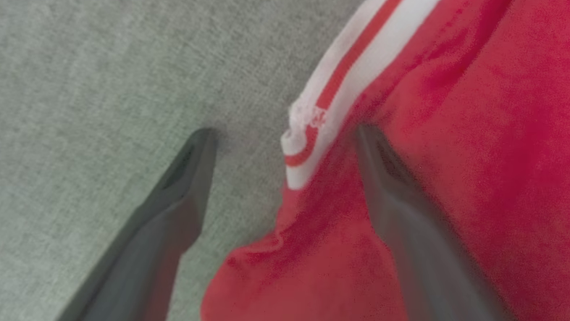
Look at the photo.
(1) What's the range from the camera to the surface at <135, 129>, in centimeters? Round it.
Solution: Maybe 10 cm.
(2) Which is nearer to the camera, would you say: the surface at <0, 237> or the surface at <198, 60>?
Solution: The closer one is the surface at <198, 60>.
(3) Farther one, the surface at <316, 67> or the surface at <45, 196>?
Solution: The surface at <45, 196>, it's more distant.
